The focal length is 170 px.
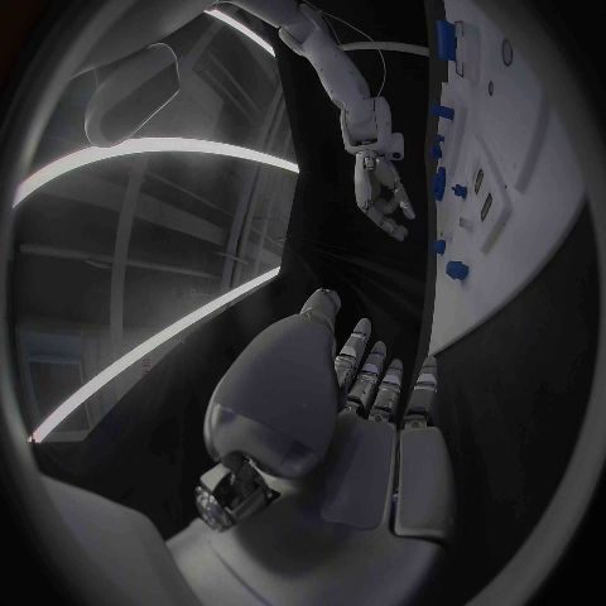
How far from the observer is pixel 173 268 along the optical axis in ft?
5.749

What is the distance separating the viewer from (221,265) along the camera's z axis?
2403 mm

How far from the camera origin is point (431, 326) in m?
0.246

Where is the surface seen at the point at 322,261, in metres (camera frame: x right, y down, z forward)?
(0.132, -0.278, 1.351)

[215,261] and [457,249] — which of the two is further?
[215,261]

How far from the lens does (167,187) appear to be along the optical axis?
142.8cm

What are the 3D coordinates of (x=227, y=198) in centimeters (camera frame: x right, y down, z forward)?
(-115.4, -125.9, 219.7)

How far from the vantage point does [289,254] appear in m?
1.576

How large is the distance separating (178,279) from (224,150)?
1.410 metres

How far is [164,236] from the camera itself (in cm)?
155.6

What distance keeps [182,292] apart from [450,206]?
2587 millimetres

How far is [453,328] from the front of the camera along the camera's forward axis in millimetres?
167

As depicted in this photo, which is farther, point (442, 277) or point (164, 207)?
point (164, 207)

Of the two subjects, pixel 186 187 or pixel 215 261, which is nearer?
pixel 186 187

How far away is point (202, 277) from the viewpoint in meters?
2.172

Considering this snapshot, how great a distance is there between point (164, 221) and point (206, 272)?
84.2 centimetres

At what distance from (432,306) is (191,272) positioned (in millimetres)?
2504
